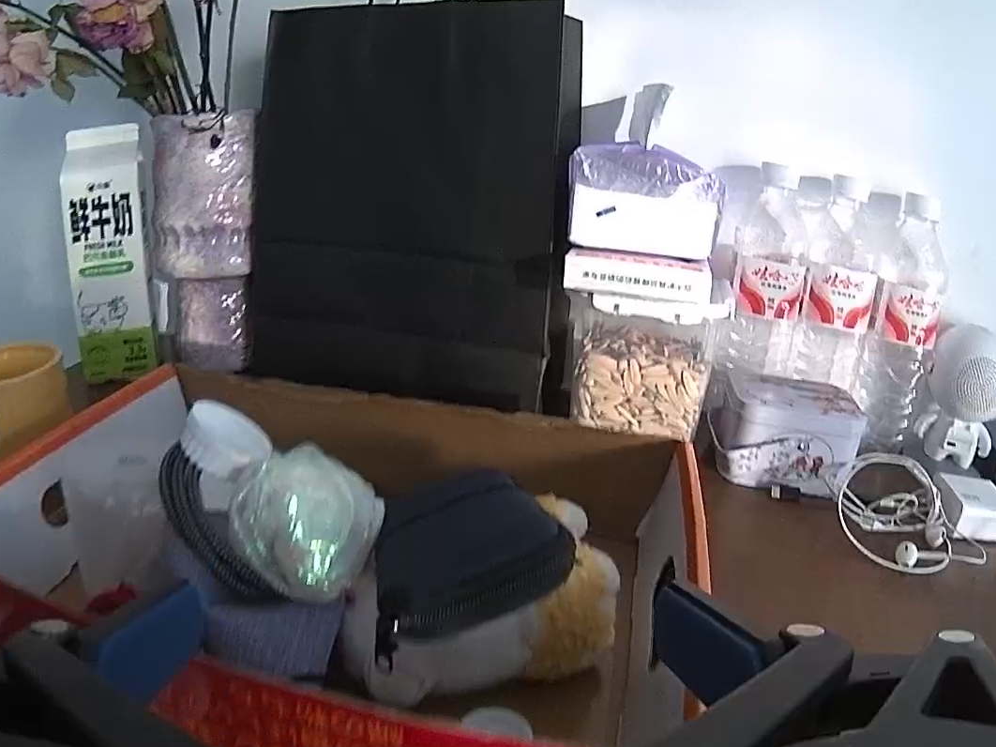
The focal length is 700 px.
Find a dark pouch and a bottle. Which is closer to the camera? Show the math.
Dark pouch: at (467, 550), depth ~ 23.7 cm
Bottle: at (910, 297), depth ~ 45.4 cm
Comparison: 23.7 < 45.4
Answer: dark pouch
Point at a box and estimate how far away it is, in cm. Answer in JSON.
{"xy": [102, 182], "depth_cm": 53.5}
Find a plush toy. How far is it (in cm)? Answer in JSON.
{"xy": [550, 639], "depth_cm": 26.7}
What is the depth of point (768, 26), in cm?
45.4
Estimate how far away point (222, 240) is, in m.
0.575
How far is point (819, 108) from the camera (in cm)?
46.6
